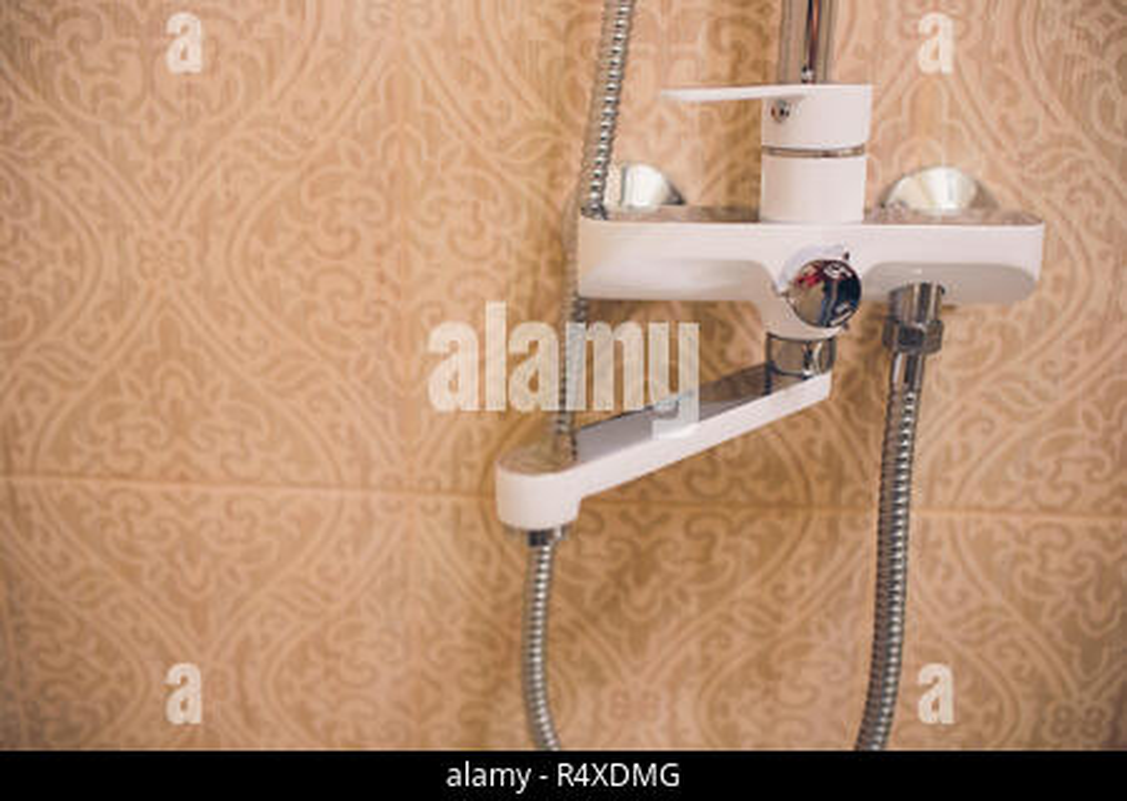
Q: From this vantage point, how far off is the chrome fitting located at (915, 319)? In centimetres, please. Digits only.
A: 67.4
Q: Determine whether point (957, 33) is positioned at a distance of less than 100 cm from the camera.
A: yes
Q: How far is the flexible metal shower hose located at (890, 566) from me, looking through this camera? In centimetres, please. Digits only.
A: 70.6
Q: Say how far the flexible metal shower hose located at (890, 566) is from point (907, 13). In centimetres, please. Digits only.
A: 27.6
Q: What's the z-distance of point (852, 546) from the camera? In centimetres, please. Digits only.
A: 77.5
